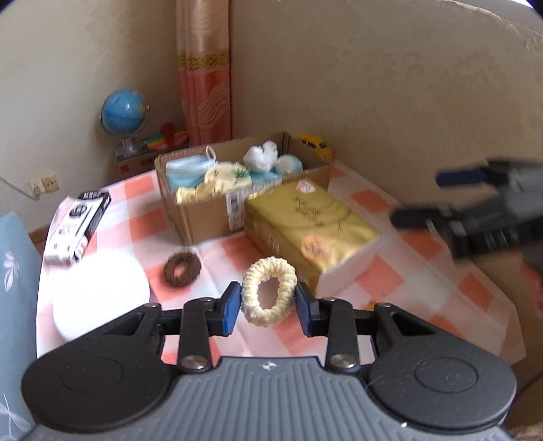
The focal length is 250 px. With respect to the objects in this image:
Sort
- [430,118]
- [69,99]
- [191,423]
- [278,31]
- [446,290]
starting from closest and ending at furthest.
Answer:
[191,423] < [446,290] < [430,118] < [278,31] < [69,99]

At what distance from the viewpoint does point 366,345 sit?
21.5 centimetres

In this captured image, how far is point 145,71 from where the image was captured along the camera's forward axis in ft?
2.98

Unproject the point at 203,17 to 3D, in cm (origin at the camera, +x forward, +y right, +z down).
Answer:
(57.7, -20.8, -67.0)

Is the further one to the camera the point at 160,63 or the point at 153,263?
the point at 160,63

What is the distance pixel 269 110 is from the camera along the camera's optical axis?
0.67 m

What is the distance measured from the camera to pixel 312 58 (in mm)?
457

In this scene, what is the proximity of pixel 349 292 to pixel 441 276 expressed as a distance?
0.465ft

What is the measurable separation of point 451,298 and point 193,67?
0.89 meters

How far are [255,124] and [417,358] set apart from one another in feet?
2.65

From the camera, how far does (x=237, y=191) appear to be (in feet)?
0.95

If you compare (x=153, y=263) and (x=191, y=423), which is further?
(x=153, y=263)

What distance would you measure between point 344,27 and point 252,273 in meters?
0.48

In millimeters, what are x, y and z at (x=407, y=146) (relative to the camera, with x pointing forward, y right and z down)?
(359, 229, -136)

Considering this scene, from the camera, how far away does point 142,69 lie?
0.89 m

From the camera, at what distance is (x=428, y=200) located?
14.00 inches

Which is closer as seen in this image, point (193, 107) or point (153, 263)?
point (153, 263)

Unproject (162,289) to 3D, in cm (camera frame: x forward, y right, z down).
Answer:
(26.0, -11.9, 6.9)

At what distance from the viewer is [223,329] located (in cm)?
9.9

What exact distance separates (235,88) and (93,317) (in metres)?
0.85

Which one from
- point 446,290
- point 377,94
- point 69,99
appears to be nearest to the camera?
point 446,290

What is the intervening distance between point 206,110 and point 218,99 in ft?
0.19

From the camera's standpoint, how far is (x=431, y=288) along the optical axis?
26.2cm
